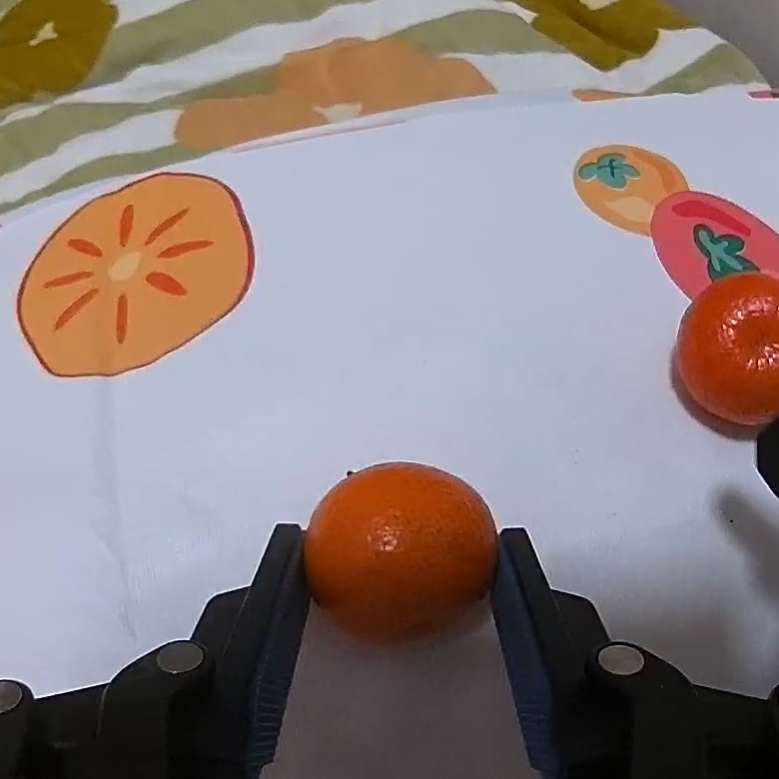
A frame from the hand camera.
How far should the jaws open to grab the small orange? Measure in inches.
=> 1.4
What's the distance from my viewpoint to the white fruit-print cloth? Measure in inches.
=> 6.4
